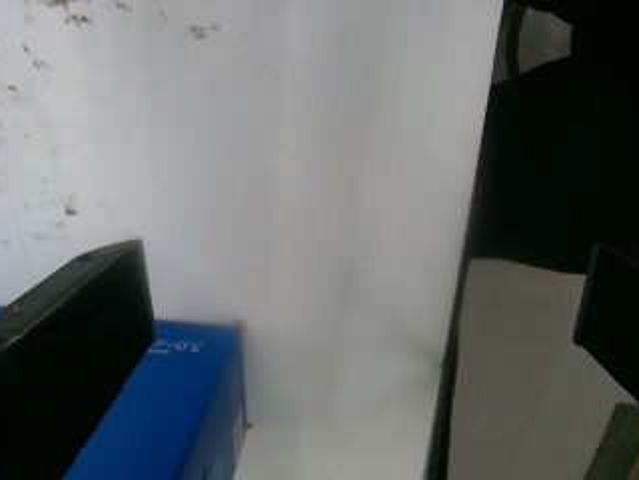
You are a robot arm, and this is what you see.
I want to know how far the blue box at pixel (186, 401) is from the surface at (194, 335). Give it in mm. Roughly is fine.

Close to 60mm.

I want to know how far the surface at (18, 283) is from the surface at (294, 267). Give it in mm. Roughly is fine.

Close to 201mm.

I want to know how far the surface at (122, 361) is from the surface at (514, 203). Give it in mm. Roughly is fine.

Close to 366mm.

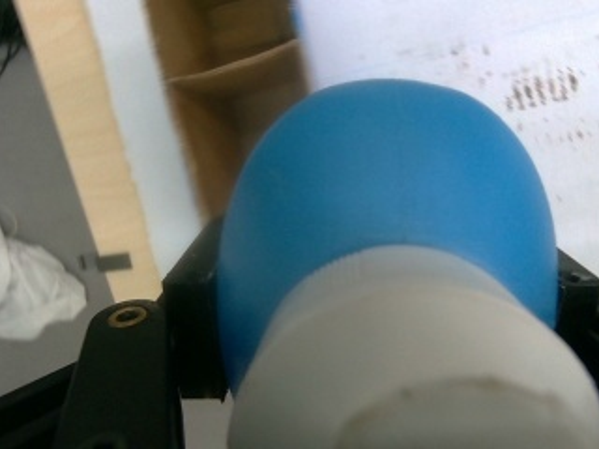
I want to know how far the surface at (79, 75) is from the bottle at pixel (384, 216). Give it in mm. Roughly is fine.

Close to 505mm.

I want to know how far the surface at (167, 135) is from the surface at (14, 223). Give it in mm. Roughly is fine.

Close to 1133mm.

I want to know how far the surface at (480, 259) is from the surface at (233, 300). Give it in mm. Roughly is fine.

Close to 53mm.

